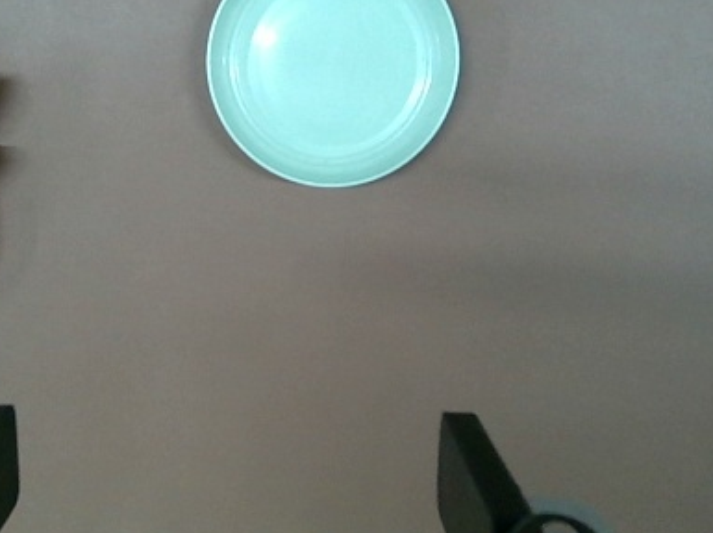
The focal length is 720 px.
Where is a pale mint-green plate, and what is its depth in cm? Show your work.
Position in the image: (332, 45)
Opposite edges: (208, 60), (458, 60)
Apparent size = 458 - 208 = 250 px
True size ≈ 19.7 cm
Depth = focal length × true size / apparent size = 720 × 19.7 / 250 = 56.7 cm
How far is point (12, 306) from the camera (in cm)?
62.9
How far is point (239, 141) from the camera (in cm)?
57.6
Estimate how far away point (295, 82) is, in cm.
58.9
